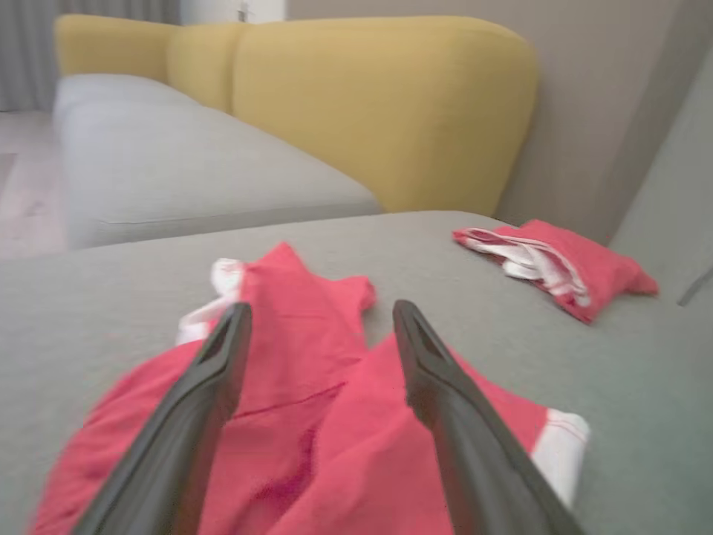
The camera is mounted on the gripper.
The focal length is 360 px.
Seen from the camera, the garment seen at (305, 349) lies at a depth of 0.216m.
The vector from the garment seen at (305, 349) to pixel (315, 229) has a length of 0.252m.
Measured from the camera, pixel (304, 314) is 0.234m away.
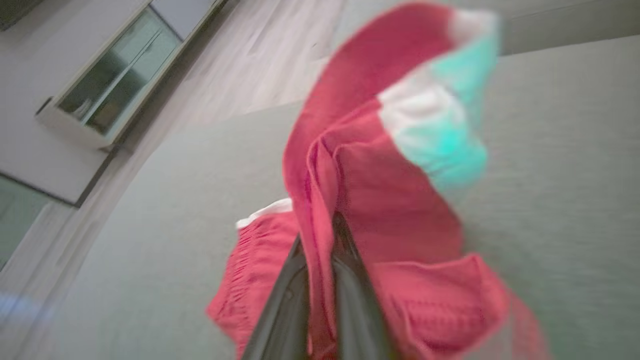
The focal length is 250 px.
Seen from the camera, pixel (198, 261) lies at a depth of 0.281m.
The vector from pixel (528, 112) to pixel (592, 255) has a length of 0.117m.
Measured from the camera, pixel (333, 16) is 1.279m away.
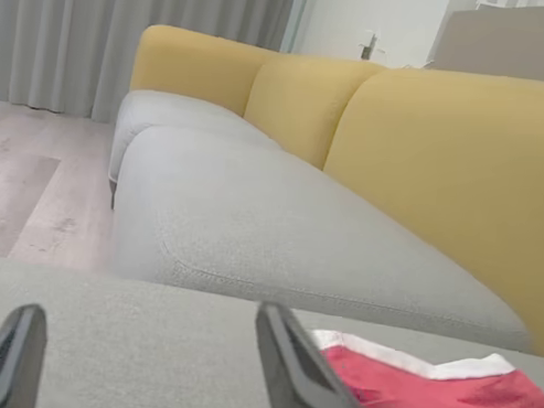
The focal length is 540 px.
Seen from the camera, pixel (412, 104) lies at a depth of 1.424m.
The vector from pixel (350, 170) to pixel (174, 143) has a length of 0.548m.
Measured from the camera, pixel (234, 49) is 2.863m away.
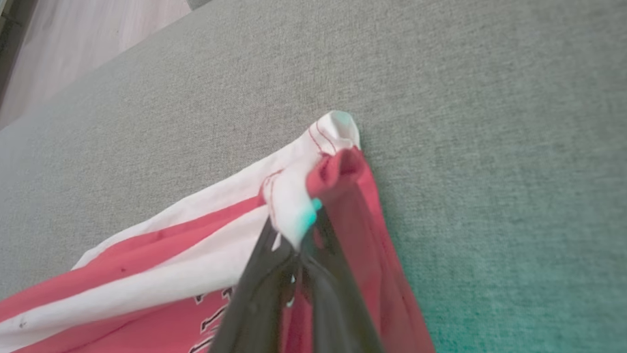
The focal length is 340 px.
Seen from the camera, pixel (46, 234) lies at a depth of 0.243m.
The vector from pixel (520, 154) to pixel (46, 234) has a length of 0.307m.
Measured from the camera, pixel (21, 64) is 1.619m away.
